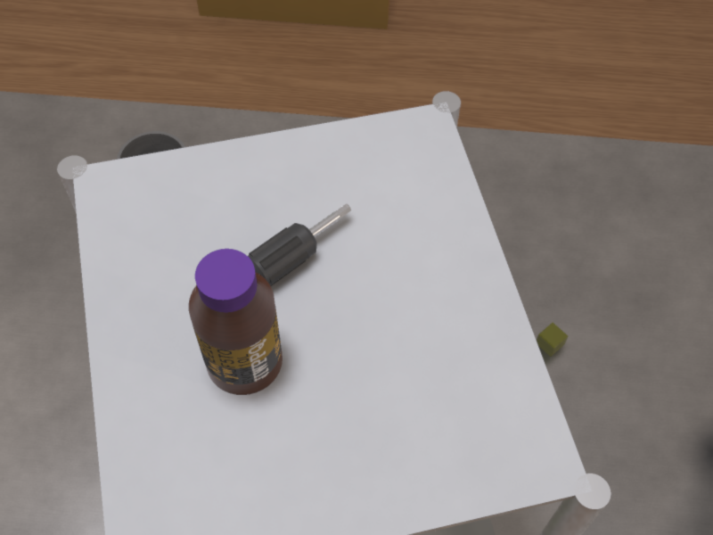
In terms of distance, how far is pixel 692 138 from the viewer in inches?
82.20

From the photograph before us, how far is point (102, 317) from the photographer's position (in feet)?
1.813

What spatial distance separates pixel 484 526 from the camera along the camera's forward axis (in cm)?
76.3

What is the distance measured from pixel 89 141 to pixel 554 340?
0.534 meters

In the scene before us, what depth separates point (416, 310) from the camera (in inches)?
21.93

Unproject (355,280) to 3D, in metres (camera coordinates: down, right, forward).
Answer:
(0.008, -0.001, 0.568)

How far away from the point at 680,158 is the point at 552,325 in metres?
0.271

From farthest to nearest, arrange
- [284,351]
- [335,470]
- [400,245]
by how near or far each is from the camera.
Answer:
1. [400,245]
2. [284,351]
3. [335,470]

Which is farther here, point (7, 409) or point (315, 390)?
point (7, 409)

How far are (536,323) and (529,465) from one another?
1.234 feet

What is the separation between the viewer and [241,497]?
0.496 m

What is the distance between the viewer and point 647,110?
6.993 feet

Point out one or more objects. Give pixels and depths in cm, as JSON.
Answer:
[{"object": "bottle", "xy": [235, 323], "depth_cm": 46.2}]

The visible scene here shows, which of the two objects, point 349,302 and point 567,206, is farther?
point 567,206

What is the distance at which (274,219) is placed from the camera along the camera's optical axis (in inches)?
23.27

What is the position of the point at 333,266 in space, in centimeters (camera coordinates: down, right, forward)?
(-0.1, -1.4, 57.3)

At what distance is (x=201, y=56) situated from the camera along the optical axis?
2208 millimetres

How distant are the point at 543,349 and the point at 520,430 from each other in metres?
0.347
